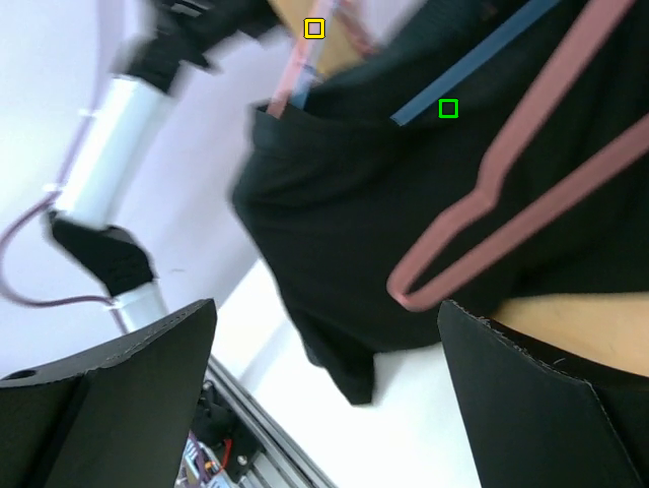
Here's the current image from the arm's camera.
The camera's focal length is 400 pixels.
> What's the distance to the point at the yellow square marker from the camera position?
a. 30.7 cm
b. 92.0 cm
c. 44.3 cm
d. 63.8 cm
a
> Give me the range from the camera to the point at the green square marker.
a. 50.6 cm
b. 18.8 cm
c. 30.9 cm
c
